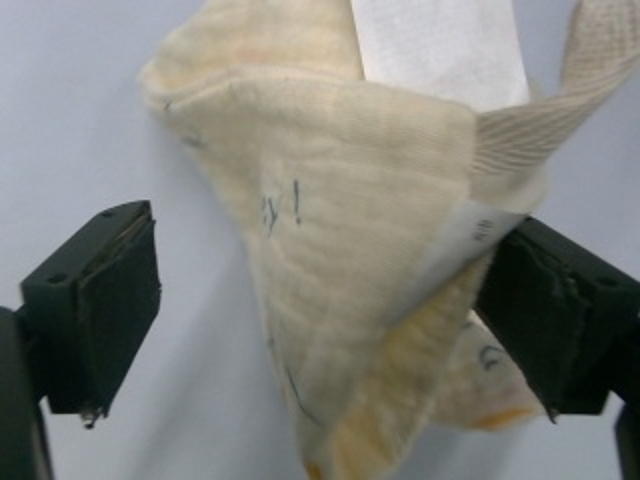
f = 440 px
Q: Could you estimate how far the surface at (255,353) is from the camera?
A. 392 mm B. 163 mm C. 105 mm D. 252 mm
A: B
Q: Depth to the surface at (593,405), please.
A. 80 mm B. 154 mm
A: A
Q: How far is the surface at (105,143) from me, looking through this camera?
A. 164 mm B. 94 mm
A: A
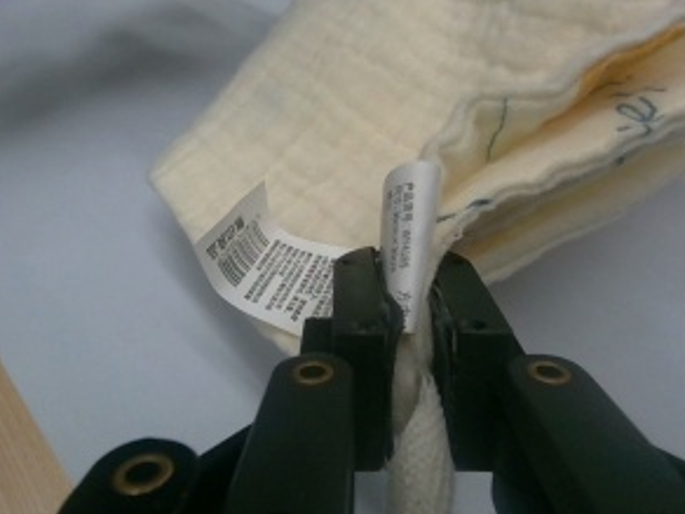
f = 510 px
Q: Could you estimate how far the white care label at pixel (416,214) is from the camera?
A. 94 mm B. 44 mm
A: A
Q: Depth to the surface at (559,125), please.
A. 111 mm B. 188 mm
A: A
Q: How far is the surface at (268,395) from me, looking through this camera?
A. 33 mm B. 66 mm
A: B
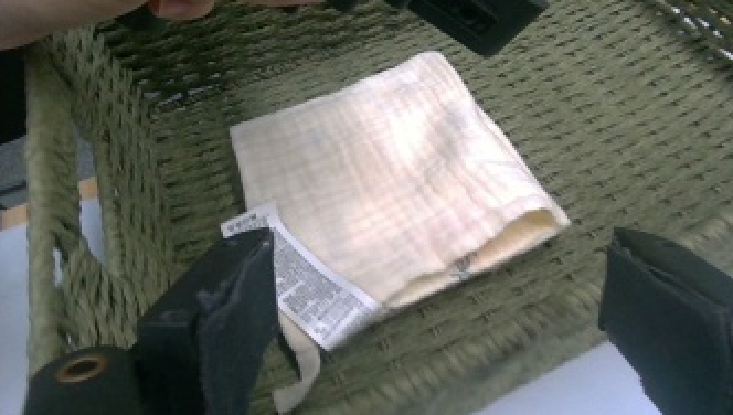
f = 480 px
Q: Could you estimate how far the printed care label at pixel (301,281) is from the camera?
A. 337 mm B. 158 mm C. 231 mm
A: C
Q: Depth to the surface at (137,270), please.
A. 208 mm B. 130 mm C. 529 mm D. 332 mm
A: A
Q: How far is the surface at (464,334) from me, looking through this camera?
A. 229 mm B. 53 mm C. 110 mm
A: A
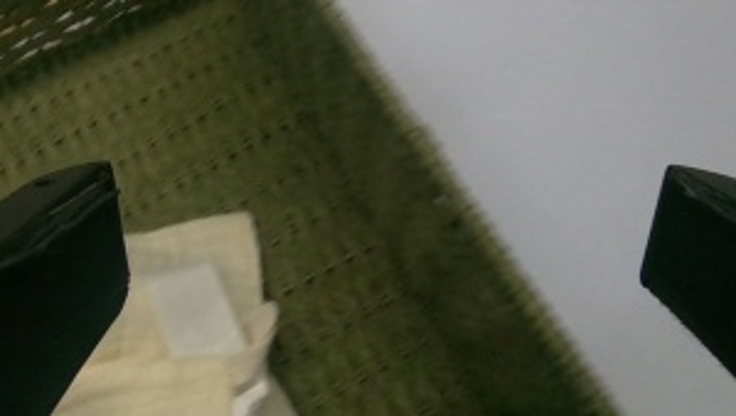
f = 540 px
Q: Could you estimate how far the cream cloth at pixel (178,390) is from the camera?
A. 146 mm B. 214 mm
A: B
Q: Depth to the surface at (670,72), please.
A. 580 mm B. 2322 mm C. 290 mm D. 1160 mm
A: C
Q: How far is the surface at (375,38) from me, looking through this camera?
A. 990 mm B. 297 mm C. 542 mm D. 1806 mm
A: B
